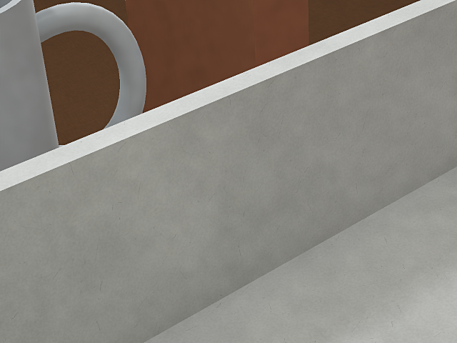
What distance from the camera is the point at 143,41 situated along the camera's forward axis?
67.17 inches

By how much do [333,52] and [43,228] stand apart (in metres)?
0.110

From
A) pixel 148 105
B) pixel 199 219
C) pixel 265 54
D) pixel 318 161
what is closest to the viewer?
pixel 199 219

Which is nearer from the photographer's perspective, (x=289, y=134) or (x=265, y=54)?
(x=289, y=134)

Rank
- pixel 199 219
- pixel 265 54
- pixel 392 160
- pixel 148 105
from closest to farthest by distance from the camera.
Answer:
pixel 199 219, pixel 392 160, pixel 265 54, pixel 148 105

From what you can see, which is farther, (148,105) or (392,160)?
(148,105)

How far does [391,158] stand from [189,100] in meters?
0.098

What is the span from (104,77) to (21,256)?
2.311 metres

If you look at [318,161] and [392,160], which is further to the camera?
[392,160]

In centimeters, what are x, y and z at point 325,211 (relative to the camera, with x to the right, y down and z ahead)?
(3.4, 1.4, 32.6)

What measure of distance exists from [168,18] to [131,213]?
4.333ft

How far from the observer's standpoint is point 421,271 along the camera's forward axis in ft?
1.030

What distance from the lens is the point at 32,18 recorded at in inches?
12.19

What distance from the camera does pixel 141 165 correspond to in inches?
10.36

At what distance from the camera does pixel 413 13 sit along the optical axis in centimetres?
31.9

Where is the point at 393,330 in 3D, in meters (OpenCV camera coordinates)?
(0.051, 0.049, 0.289)

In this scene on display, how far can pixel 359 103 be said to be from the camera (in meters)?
0.315

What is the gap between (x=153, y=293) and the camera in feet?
0.937

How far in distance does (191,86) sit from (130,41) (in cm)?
121.9

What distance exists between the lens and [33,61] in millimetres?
311

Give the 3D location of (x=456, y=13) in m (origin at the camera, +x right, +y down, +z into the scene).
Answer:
(0.081, -0.056, 0.331)

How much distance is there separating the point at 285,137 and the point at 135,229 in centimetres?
5.9

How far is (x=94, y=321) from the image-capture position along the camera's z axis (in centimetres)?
27.4
